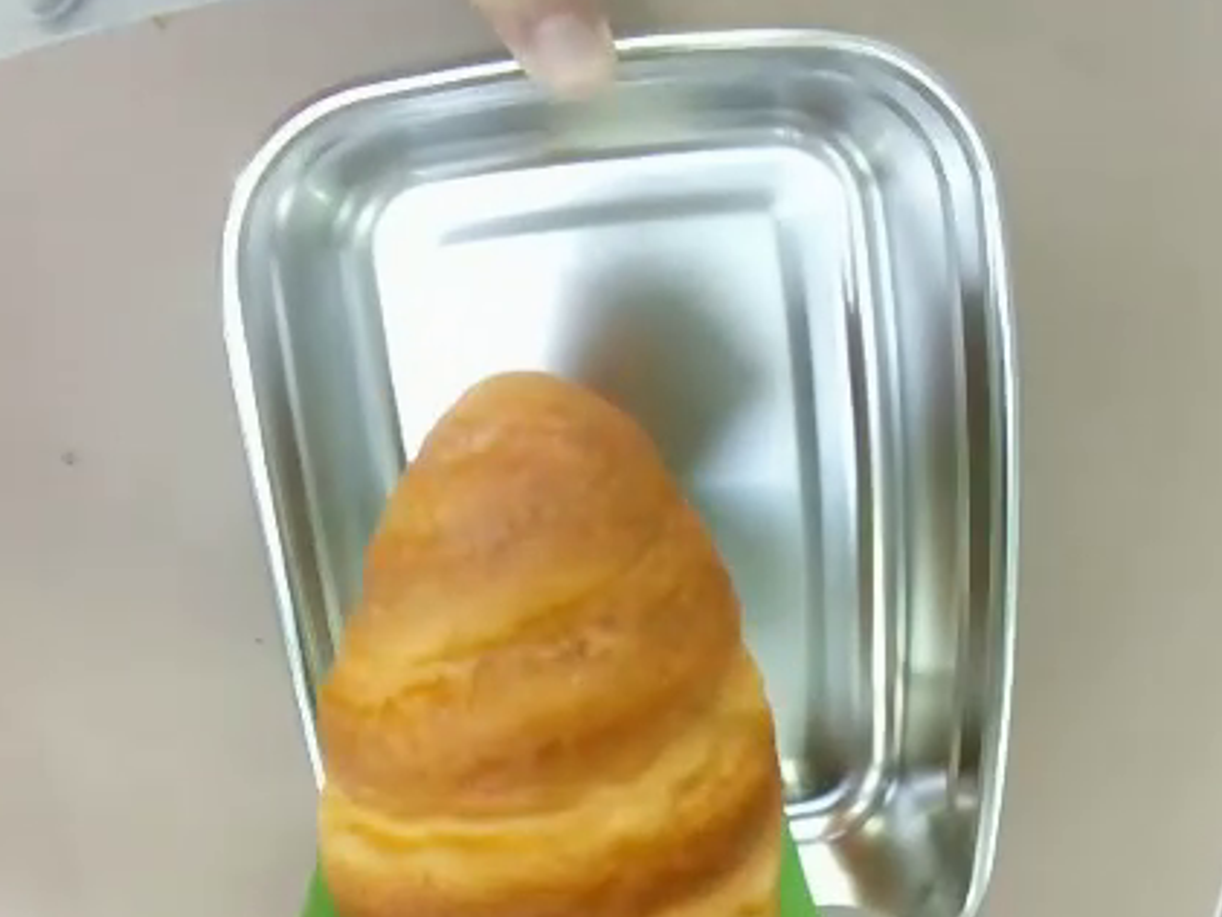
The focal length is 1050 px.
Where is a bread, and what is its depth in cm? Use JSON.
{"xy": [550, 799], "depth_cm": 10.6}
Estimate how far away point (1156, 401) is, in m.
0.209
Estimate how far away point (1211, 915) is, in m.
0.255
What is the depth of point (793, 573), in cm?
22.9
